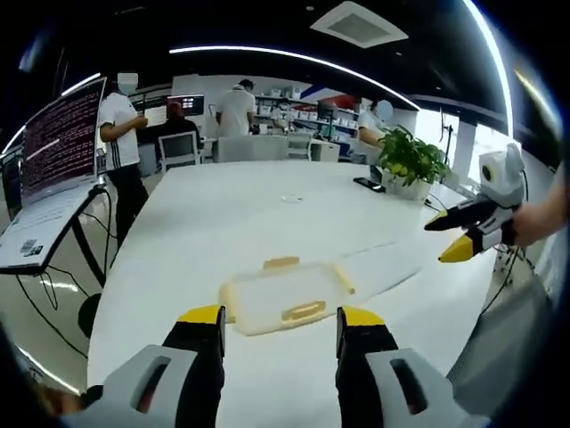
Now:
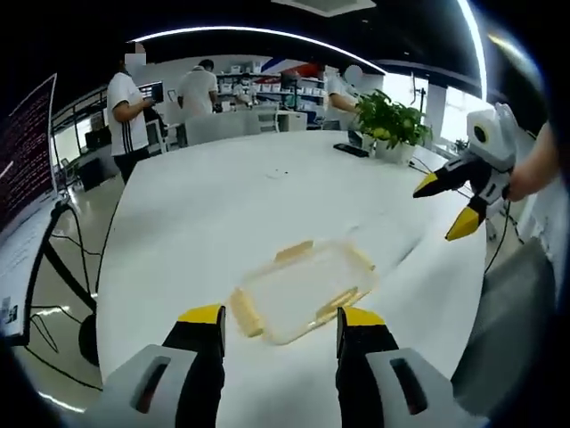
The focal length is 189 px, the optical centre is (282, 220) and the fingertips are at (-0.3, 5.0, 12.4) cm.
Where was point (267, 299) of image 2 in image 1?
[248, 298]
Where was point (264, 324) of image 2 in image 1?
[238, 315]
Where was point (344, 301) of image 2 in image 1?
[311, 311]
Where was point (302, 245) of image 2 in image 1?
[287, 259]
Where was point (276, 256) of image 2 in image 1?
[263, 264]
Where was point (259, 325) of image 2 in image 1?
[234, 315]
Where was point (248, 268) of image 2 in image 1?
[240, 271]
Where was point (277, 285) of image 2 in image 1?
[259, 289]
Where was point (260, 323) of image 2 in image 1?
[235, 313]
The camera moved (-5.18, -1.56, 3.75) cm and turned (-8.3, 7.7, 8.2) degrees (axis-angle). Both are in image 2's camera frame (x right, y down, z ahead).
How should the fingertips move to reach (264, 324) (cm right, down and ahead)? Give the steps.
In image 1: (238, 315)
Lens distortion: significant, but it mostly cancels in the depth
Without the rotation = (238, 315) rotated by (8.3, -7.7, -8.2) degrees = (226, 292)
Parallax in x = 226 - 264 = -38 px
Pixels from centre = 226 - 282 = -56 px
Depth = (focal length * move right - pixels from centre * move ahead) / parallax = (189 * (-5.18) - (-56) * 3.75) / (-38) = (-979.02 - (-210)) / (-38) = -769.02 / (-38) = 20.2 cm
Right of the camera: about -2.2 cm
Down from the camera: about 12.4 cm
From the fingertips = (right, down, depth) - fingertips = (-2.2, 12.4, 20.2) - (-0.3, 5.0, 12.4) = (-1.9, 7.4, 7.8) cm
Would closing now pinch that exact spot? no
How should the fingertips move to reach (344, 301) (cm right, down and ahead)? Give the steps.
In image 1: (311, 311)
Lens distortion: small
Without the rotation = (311, 311) rotated by (8.3, -7.7, -8.2) degrees = (294, 275)
Parallax in x = 294 - 344 = -50 px
Pixels from centre = 294 - 282 = 12 px
Depth = (focal length * move right - pixels from centre * move ahead) / parallax = (189 * (-5.18) - 12 * 3.75) / (-50) = (-979.02 - 45) / (-50) = -1024.02 / (-50) = 20.5 cm
Right of the camera: about 7.5 cm
Down from the camera: about 9.7 cm
From the fingertips = (right, down, depth) - fingertips = (7.5, 9.7, 20.5) - (-0.3, 5.0, 12.4) = (7.8, 4.7, 8.1) cm
Would closing now pinch that exact spot? no
